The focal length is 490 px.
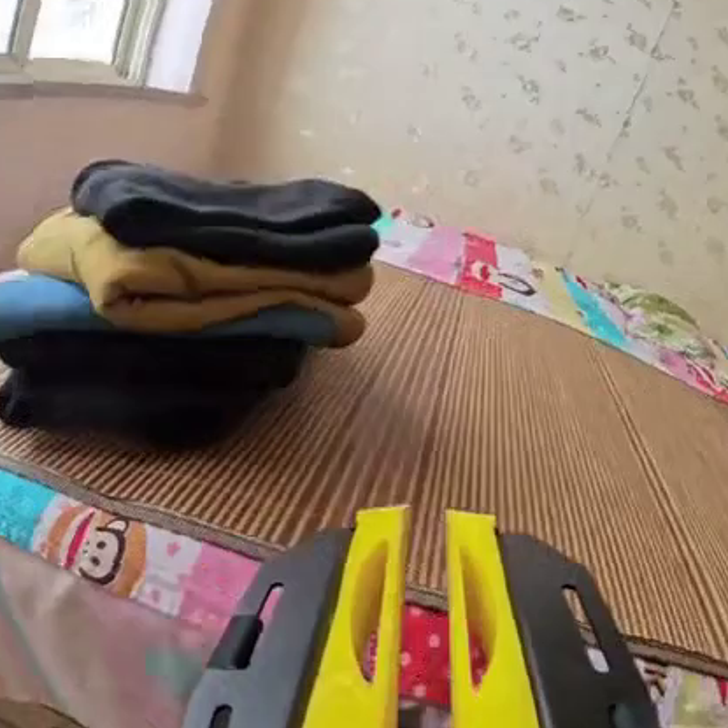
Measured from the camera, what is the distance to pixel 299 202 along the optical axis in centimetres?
53.8

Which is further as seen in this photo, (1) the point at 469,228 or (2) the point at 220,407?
(1) the point at 469,228

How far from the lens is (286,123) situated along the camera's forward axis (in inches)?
92.57

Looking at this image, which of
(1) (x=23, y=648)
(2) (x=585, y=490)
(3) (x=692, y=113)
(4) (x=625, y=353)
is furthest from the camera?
(3) (x=692, y=113)

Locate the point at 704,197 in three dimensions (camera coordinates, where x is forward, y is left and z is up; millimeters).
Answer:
(1898, -1449, 858)

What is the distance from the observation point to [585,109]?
1960mm

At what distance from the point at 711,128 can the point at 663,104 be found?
232mm

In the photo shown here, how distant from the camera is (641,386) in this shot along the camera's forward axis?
3.475 feet

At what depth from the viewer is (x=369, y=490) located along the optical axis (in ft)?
1.59

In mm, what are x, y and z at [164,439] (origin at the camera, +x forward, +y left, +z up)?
(479, 201, -65)

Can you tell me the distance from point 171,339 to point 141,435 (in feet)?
0.34

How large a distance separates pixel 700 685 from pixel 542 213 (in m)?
2.14

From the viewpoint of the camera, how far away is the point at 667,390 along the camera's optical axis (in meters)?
1.11

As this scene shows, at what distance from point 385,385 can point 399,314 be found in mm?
320

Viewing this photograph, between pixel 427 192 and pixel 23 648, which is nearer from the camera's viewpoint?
pixel 23 648

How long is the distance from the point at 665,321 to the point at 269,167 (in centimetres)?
192.4

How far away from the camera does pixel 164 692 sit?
0.36 m

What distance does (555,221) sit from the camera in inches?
85.07

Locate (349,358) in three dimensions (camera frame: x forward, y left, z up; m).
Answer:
(0.775, 0.022, 0.009)

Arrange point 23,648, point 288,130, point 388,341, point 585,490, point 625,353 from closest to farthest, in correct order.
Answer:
point 23,648 < point 585,490 < point 388,341 < point 625,353 < point 288,130

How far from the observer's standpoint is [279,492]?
45.4 centimetres

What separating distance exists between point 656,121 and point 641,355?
50.13 inches
